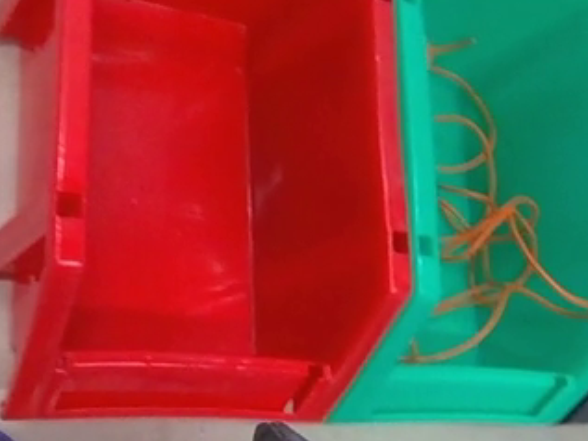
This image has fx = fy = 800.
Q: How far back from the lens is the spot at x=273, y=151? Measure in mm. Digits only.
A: 327
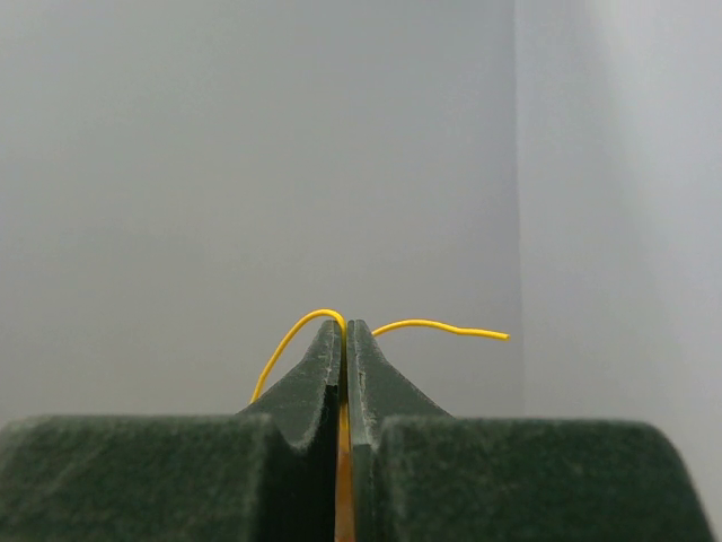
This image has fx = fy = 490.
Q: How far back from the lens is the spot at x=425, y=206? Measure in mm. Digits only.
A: 747
